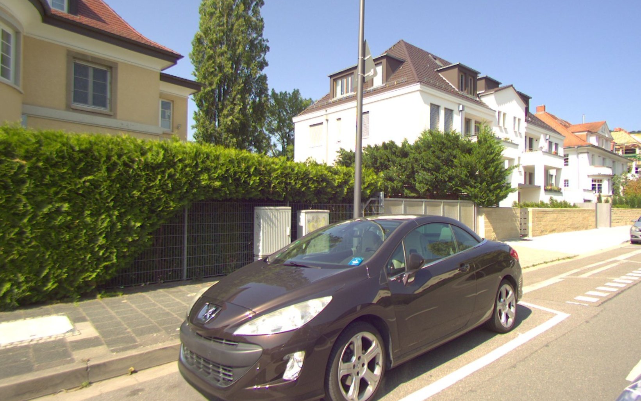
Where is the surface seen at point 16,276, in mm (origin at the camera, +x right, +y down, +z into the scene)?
(-4149, 996, 5376)

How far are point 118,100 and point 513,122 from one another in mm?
27129

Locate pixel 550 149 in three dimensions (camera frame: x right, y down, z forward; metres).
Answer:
(20.55, -4.42, 34.31)

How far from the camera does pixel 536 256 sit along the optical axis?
1169cm

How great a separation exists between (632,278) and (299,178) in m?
7.34

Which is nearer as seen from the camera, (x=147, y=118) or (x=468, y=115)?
(x=147, y=118)

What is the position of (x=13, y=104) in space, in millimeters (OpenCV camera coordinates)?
(-8721, -2619, 11151)

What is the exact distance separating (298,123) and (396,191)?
15.3 m

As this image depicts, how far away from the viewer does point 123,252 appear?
6.29 m

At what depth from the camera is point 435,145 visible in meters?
15.0

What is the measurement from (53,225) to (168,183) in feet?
5.71

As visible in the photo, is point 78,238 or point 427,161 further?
point 427,161

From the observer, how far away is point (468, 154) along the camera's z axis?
13.9 m

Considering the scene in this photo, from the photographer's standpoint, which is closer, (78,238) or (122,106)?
(78,238)

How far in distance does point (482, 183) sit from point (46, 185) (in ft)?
43.9

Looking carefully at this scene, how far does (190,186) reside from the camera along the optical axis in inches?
277

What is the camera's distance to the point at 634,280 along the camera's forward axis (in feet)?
25.5

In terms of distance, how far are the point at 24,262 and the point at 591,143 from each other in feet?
173

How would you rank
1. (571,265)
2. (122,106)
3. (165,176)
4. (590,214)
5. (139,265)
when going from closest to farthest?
(165,176), (139,265), (571,265), (122,106), (590,214)

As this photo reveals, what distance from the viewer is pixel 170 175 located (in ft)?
22.3

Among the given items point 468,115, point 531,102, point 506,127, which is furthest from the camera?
point 531,102

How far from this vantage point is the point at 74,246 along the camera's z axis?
5.84 m

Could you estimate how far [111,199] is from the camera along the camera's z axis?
6.22 m
